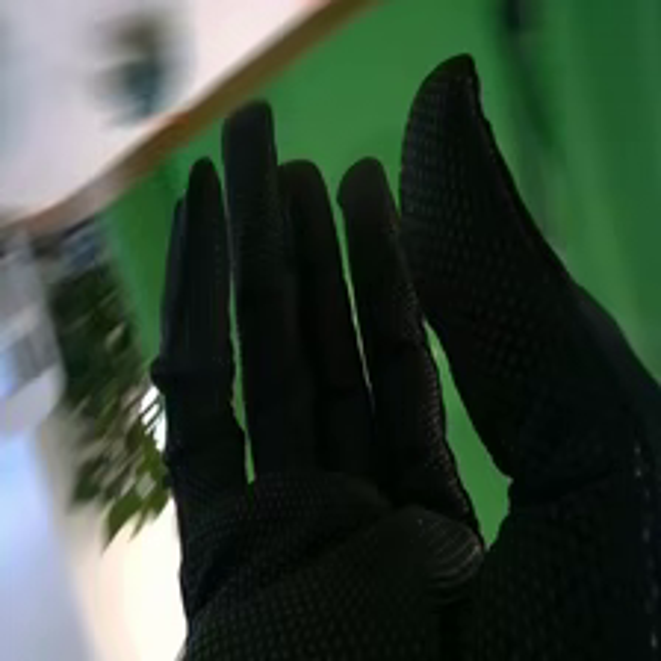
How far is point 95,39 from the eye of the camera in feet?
0.65

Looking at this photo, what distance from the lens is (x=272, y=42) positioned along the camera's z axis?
29.0 cm

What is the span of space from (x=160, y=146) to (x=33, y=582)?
9.655 feet

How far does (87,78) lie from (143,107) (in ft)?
0.12

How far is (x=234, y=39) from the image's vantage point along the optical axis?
263mm

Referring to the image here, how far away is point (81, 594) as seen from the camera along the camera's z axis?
2.36 m

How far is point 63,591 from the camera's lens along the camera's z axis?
232.8cm

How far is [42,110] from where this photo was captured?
0.21 m

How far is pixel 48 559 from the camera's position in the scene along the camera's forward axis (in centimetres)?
230.7

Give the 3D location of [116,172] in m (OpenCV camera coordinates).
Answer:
(-0.206, -0.083, 0.313)

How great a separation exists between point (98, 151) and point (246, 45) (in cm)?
13.3

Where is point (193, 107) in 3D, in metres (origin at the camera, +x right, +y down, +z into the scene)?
(-0.128, -0.113, 0.303)

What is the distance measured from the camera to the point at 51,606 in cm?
231.2

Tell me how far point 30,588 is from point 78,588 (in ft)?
0.90

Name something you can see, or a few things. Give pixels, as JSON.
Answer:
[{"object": "green cloth", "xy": [331, 90]}]
